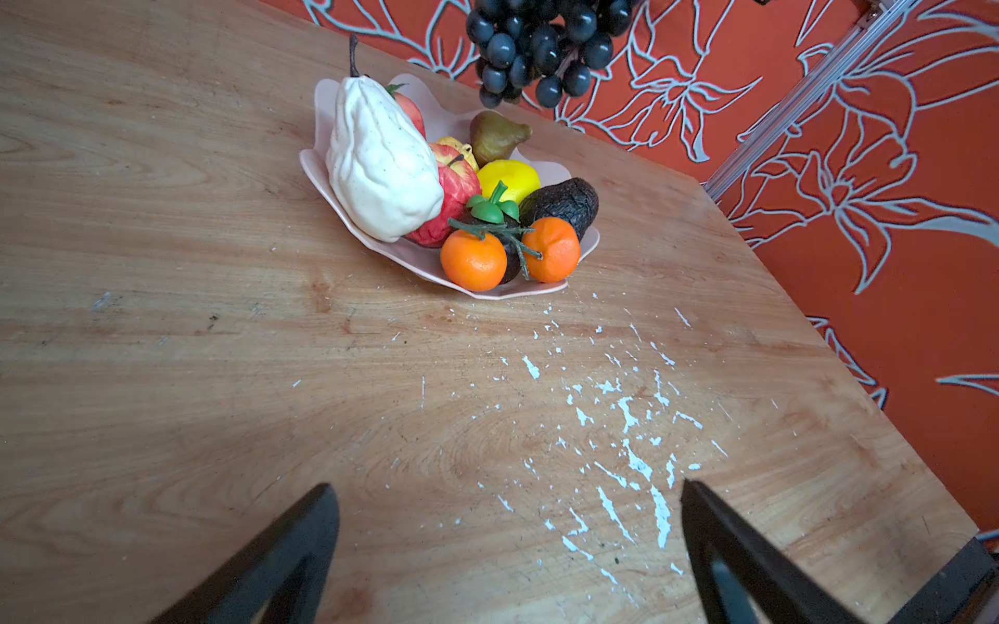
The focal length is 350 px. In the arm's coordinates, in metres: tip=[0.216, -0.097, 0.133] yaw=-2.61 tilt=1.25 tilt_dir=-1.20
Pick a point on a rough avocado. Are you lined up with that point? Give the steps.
Rough avocado: pixel (563, 203)
Where the gripper would land if lowered straight down: (402, 565)
Gap right in the image ≈ 0.065 m
Gap up in the image ≈ 0.213 m
Image right, in the arm's axes = (cos(yaw), sin(yaw)) = (cos(-2.61), sin(-2.61)) = (-0.862, -0.507)
Image up, in the arm's axes = (-sin(yaw), cos(yaw)) = (0.507, -0.862)
Move = gap right · image right + gap up · image up = 0.065 · (-0.862, -0.507) + 0.213 · (0.507, -0.862) = (0.052, -0.217) m
Target = tip + move = (0.216, -0.097) + (0.052, -0.217) = (0.268, -0.314) m
Length of the move = √(0.052² + (-0.217)²) = 0.223 m
Lined up (within 0.02 m)? 0.223 ≥ 0.02, so no
